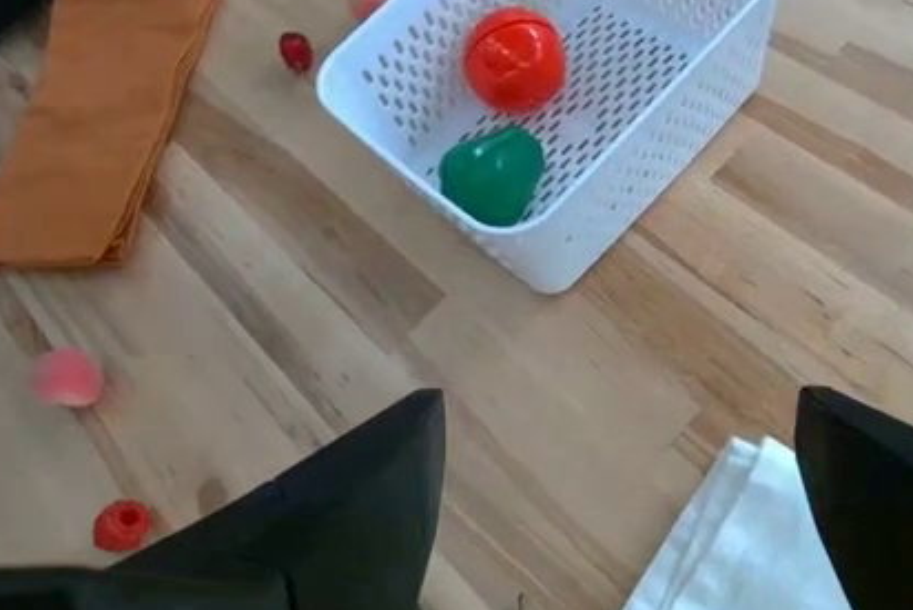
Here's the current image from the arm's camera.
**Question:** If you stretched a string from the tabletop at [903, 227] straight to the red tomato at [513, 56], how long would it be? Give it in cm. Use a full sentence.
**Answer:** The vector from the tabletop at [903, 227] to the red tomato at [513, 56] has a length of 21.1cm.

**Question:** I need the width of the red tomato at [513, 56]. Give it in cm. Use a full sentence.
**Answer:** The width of the red tomato at [513, 56] is 5.4cm.

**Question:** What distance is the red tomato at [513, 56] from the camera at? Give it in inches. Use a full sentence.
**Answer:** In this image, the depth of the red tomato at [513, 56] is roughly 14.7in.

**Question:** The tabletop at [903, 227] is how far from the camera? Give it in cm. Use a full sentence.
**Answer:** Looking through the camera, the tabletop at [903, 227] is about 34.2cm away.

